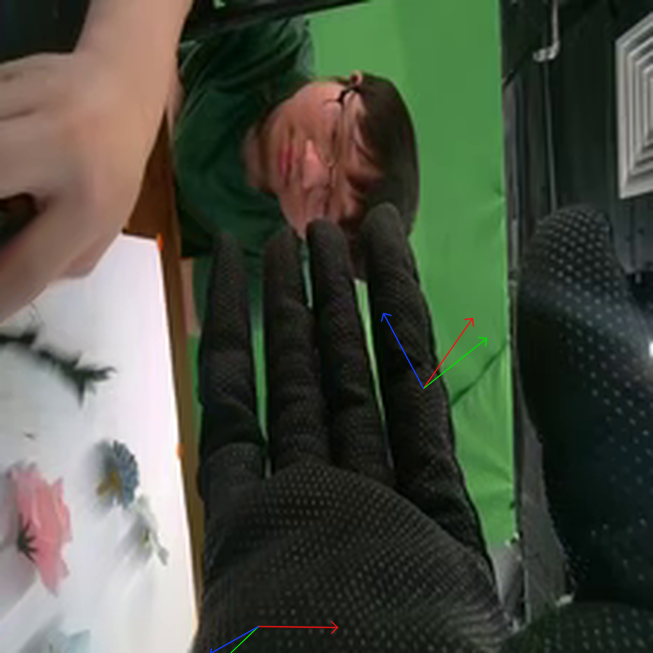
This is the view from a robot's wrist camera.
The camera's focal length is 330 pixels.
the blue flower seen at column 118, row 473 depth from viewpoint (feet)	0.9
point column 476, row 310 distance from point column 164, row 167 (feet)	4.2
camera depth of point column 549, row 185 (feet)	7.8
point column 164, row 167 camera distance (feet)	1.4
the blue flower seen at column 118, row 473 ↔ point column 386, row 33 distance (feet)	4.7
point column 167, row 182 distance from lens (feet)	1.4
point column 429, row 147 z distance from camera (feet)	4.6
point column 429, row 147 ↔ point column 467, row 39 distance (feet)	1.1
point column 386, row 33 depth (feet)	4.6
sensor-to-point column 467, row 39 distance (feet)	4.7
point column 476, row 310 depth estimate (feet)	4.6
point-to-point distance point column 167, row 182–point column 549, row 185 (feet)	8.9
